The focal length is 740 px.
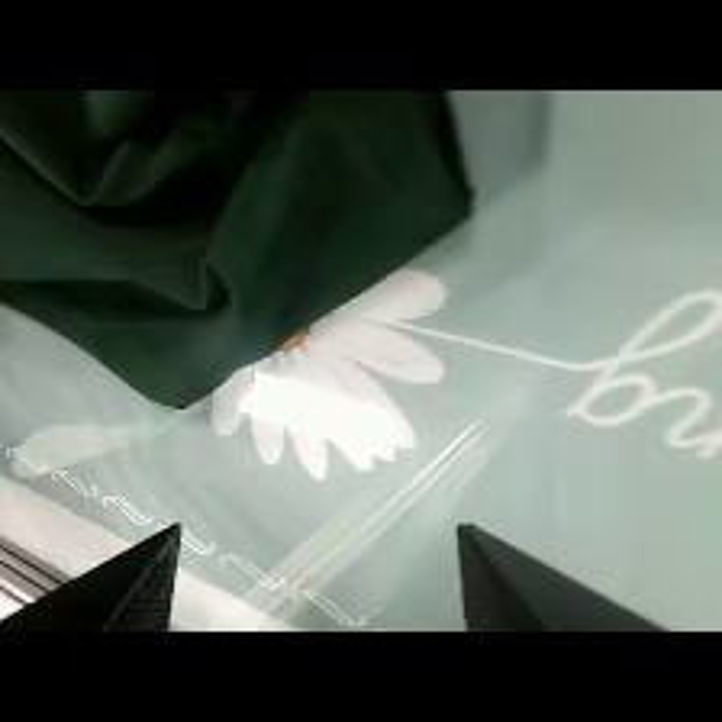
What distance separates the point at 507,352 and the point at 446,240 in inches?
1.32

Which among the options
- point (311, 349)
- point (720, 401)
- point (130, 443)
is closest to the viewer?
point (720, 401)

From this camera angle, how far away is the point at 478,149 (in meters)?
0.174

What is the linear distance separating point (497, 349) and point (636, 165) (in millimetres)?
56

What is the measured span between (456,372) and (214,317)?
85mm

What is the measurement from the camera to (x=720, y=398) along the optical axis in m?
0.166

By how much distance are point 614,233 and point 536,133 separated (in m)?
0.028

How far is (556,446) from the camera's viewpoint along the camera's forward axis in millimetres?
197

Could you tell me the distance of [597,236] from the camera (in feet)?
0.547

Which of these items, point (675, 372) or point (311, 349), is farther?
point (311, 349)

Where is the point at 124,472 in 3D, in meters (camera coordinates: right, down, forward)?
(-0.088, 0.033, 0.344)

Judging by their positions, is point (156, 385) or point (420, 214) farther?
point (156, 385)

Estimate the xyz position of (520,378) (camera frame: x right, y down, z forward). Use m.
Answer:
(0.054, -0.006, 0.194)

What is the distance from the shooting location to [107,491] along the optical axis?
0.362 m

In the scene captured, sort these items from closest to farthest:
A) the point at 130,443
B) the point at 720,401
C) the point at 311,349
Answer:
1. the point at 720,401
2. the point at 311,349
3. the point at 130,443

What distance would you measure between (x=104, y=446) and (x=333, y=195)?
0.640ft

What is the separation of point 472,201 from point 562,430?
0.064 meters

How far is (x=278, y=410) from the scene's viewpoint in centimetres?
25.8

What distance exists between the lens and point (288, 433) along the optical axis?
0.261 meters

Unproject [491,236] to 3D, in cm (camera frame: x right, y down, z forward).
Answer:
(4.4, -4.0, 18.2)

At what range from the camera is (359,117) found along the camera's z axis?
18.2 cm

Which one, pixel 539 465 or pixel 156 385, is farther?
pixel 156 385

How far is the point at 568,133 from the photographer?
6.33 inches
